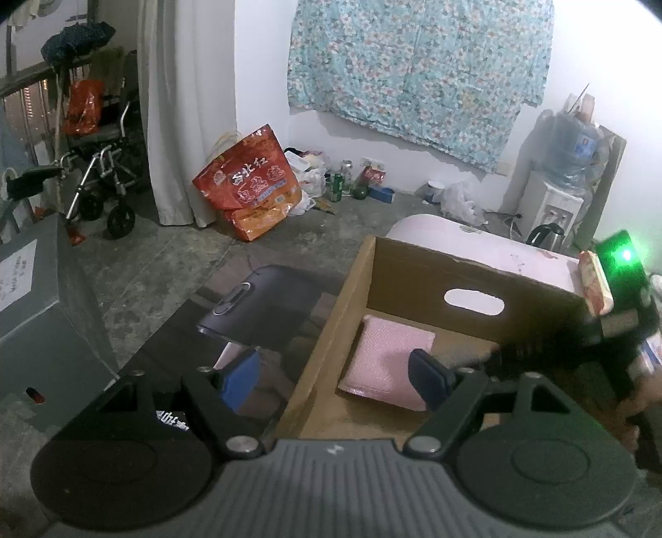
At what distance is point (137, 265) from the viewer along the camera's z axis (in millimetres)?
1162

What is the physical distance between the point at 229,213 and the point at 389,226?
759 millimetres

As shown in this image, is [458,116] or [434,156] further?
[434,156]

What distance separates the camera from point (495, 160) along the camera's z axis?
1.481 metres

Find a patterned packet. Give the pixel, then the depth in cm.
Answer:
(596, 286), 44.3 cm

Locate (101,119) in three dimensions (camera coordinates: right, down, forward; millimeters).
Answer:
(-1367, -940, 1231)

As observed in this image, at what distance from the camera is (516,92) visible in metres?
1.203

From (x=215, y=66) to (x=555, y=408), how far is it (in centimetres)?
137.8

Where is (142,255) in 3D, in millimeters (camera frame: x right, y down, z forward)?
(-879, -116, 1208)

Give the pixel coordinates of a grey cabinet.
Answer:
(33,311)

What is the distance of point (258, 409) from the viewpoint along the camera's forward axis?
0.358m

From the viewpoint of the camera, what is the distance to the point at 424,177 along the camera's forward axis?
1692mm

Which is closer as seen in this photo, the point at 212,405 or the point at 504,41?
the point at 212,405

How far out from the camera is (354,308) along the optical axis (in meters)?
0.324

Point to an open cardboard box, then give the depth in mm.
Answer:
(414, 257), 353 mm

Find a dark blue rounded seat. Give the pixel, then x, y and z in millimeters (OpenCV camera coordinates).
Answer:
(257,306), at (-126, 40, 482)

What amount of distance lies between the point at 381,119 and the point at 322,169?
16.84 inches

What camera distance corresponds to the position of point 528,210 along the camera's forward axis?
1.467m

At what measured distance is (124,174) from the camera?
49.52 inches

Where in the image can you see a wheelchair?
(104,186)

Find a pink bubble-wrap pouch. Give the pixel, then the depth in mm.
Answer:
(385, 364), 321 mm

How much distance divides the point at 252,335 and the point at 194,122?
43.29 inches

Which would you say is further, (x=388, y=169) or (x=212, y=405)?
(x=388, y=169)
